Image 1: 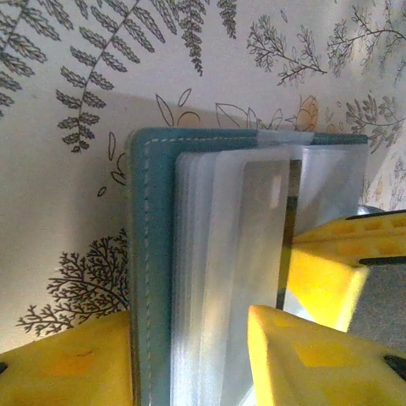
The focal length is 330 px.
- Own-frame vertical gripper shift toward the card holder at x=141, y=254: up
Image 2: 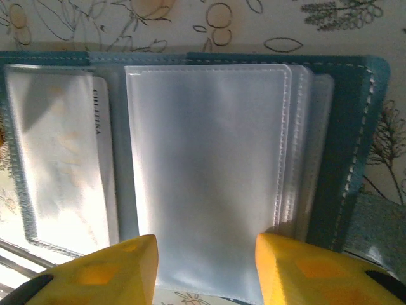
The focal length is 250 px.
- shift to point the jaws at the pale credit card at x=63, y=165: left 6.7 cm; up 1.8 cm
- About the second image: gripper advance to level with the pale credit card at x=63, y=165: 3.3 cm
